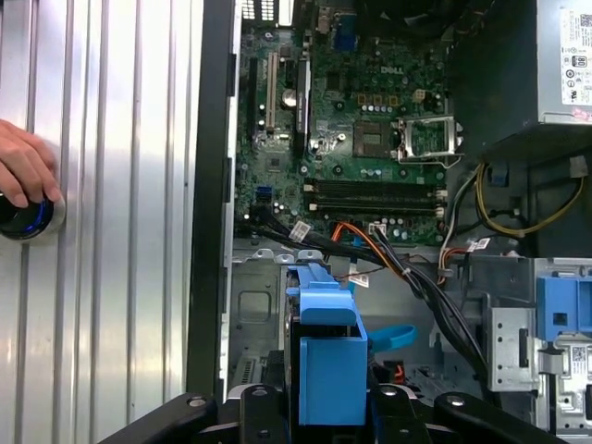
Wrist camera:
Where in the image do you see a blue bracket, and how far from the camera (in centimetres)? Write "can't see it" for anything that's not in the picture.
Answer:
x=328, y=365, 11.0cm
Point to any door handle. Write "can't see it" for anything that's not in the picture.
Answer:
can't see it
